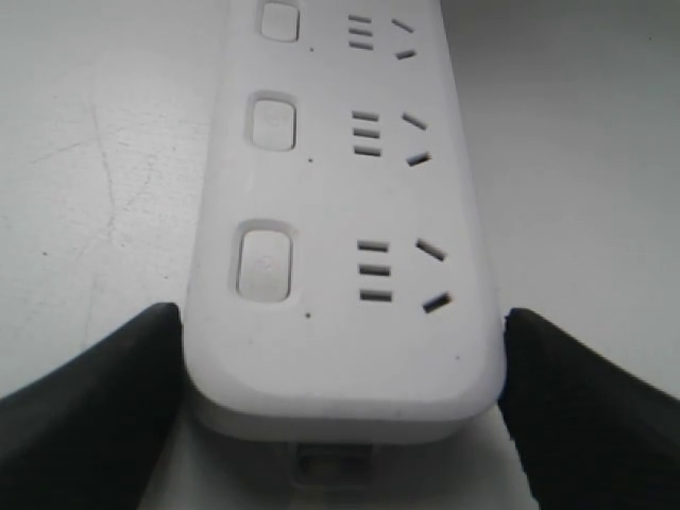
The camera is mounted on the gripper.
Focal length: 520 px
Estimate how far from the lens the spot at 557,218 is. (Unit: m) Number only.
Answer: 0.171
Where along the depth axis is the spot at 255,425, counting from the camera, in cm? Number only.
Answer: 9.2
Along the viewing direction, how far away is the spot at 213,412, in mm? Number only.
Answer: 93
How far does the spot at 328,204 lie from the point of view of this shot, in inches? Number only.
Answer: 4.3
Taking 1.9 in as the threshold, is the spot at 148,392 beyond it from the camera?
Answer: Yep.
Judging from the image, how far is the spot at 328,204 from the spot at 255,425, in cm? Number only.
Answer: 4.5
